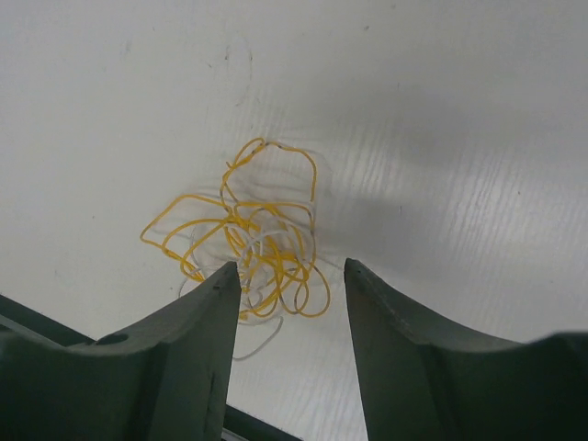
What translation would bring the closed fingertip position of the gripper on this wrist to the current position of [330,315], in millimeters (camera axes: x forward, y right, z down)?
(71, 23, 38)

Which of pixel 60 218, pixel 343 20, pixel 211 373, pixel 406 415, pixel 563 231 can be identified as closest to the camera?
pixel 406 415

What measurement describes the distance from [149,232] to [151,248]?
0.45 inches

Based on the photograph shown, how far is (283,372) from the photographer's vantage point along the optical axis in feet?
0.777

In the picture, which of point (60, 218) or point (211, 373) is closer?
point (211, 373)

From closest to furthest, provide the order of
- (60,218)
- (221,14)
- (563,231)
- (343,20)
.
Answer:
1. (563,231)
2. (343,20)
3. (221,14)
4. (60,218)

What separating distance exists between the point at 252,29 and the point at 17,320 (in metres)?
0.319

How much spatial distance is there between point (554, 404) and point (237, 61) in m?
0.228

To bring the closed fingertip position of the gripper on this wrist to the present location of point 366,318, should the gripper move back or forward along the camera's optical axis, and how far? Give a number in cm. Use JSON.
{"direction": "back", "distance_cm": 4.1}

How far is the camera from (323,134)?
208mm

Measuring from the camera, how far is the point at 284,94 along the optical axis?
21.3 cm

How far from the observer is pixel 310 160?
21.2cm

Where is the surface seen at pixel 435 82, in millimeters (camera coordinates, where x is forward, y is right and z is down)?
(186, 73, -75)

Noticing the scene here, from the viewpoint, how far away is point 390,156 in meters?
0.198

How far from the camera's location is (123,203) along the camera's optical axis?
262 mm

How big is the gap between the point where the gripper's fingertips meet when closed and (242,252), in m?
0.091

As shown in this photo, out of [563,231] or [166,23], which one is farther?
[166,23]

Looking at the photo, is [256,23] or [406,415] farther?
[256,23]

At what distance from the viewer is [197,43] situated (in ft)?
0.744

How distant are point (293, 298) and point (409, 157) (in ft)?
0.358

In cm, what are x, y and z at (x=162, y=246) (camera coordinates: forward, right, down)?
(25.6, -9.5, 1.5)

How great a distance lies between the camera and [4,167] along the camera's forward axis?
0.980ft

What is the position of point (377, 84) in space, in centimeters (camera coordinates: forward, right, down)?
(19.5, 4.5, -7.7)

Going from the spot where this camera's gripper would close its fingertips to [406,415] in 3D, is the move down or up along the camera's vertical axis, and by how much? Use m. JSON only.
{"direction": "down", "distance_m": 0.021}

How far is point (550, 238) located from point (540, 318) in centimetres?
4.2

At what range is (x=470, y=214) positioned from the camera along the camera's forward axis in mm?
188

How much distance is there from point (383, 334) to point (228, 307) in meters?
0.058
